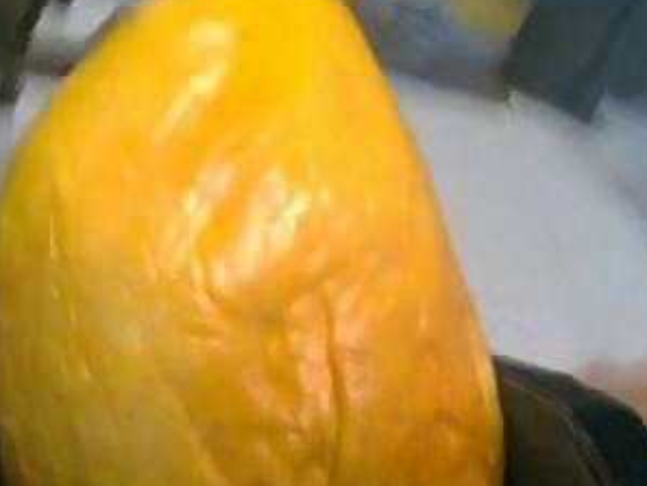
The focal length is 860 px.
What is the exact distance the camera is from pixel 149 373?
0.209ft

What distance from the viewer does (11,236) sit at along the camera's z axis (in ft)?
0.23

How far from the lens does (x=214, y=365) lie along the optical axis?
6.4 centimetres

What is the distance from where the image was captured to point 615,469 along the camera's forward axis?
0.234ft

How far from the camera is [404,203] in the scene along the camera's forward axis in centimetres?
7.7

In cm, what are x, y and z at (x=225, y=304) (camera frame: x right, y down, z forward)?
(-0.8, 0.5, 6.6)

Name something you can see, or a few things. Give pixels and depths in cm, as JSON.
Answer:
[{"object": "mango", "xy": [242, 408], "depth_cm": 6.4}]

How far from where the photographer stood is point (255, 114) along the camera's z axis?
0.240 ft

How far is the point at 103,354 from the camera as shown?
0.07 m

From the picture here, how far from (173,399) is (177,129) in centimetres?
2.3

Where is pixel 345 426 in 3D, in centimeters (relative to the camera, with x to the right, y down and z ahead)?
(0.2, 1.4, 6.6)

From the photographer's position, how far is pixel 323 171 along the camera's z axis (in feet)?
0.24
